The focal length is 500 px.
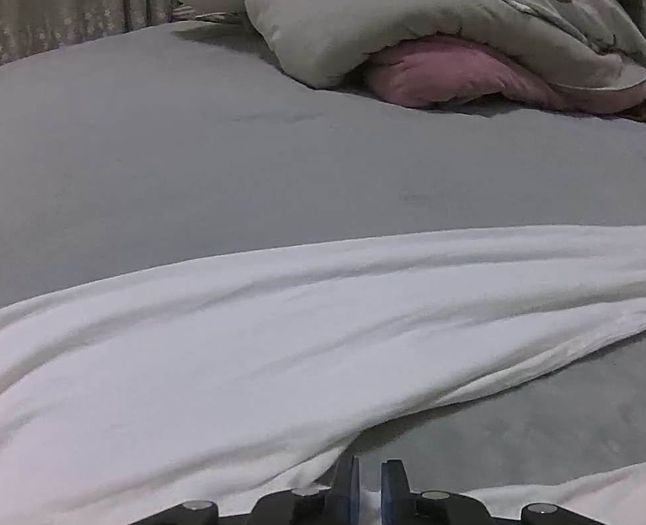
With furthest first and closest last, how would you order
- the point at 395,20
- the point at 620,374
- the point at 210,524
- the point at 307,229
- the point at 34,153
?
the point at 395,20
the point at 34,153
the point at 307,229
the point at 620,374
the point at 210,524

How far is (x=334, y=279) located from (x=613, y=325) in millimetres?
163

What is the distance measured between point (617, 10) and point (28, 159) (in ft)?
2.704

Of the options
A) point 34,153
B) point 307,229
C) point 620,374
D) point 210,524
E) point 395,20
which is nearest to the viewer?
point 210,524

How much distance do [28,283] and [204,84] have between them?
0.444m

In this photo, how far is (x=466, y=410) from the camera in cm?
19.9

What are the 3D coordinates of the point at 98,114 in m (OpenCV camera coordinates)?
(-0.276, -0.192, 0.550)

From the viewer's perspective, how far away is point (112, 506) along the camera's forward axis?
0.155 meters

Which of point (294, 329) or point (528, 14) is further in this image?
point (528, 14)

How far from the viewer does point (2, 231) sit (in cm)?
32.7

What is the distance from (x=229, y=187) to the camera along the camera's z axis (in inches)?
14.50

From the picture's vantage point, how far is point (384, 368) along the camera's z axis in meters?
0.217

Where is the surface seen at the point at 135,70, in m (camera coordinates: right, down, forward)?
(-0.315, -0.332, 0.748)

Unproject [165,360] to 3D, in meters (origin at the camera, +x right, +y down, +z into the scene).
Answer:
(-0.075, 0.043, 0.221)

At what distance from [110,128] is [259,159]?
0.210 metres

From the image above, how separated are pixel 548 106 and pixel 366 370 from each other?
0.555m

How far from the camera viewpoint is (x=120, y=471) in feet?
0.556

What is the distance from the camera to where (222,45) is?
90.3 centimetres

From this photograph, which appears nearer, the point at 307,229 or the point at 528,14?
the point at 307,229

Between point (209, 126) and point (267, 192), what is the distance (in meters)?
0.172

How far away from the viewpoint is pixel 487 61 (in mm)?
544

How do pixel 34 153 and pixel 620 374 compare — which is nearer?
pixel 620 374

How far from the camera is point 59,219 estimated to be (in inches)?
13.17
